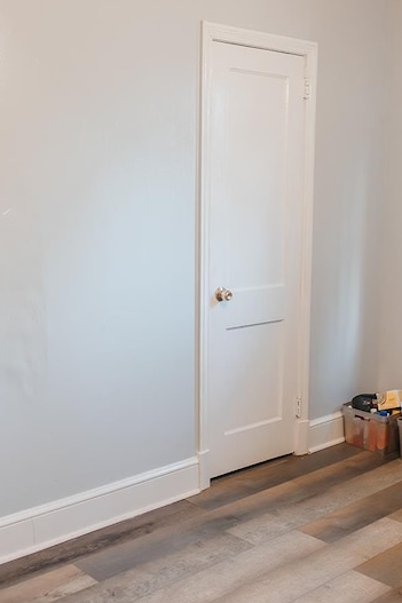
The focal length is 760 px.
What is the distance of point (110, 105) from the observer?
3097 mm

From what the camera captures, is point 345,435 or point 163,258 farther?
point 345,435

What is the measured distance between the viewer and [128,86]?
3150 millimetres

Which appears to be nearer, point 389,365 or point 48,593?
point 48,593

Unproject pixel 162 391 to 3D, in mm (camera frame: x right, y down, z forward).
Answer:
(-177, 413, 3446)

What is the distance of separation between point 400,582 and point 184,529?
932mm

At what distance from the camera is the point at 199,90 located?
3419 millimetres

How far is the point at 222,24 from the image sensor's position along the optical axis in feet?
11.4

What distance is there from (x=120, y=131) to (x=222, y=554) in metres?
1.78

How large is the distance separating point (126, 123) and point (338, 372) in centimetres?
199

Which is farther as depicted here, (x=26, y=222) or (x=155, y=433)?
(x=155, y=433)

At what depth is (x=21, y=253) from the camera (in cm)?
290

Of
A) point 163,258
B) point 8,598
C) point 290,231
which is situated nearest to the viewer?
point 8,598

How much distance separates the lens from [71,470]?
3160mm

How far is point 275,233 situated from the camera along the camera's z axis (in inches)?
153

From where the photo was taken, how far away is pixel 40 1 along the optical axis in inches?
112

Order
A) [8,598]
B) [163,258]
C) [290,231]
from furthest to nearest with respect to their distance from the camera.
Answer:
[290,231]
[163,258]
[8,598]

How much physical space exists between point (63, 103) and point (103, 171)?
31 cm

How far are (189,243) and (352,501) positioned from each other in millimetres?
1441

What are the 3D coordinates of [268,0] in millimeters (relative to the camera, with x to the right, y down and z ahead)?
(326, -1453, 3652)

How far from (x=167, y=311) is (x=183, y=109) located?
906mm

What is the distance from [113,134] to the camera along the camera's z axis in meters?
3.12

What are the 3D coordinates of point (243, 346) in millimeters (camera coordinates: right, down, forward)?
(214, 226, 3818)
